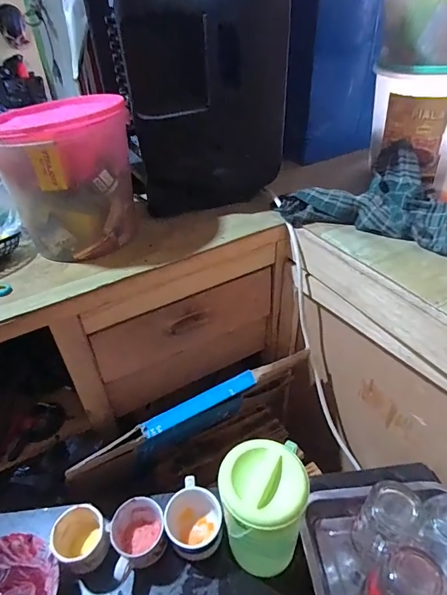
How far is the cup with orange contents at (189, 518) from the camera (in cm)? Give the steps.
Edges: (191, 475), (191, 561)
Actual size ≈ 13.3 cm
Size in pixels = 561 − 475 = 86 px
Focal length ≈ 390 px
Depth = focal length × actual size / size in pixels = 390 × 13.3 / 86 = 60.3 cm
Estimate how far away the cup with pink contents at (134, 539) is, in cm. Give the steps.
Edges: (124, 502), (124, 580)
Actual size ≈ 11.8 cm
Size in pixels = 580 − 502 = 78 px
Depth = focal length × actual size / size in pixels = 390 × 11.8 / 78 = 59.0 cm
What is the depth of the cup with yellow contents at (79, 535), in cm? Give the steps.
Edges: (80, 504), (80, 575)
Actual size ≈ 10.7 cm
Size in pixels = 575 − 504 = 71 px
Depth = focal length × actual size / size in pixels = 390 × 10.7 / 71 = 58.8 cm
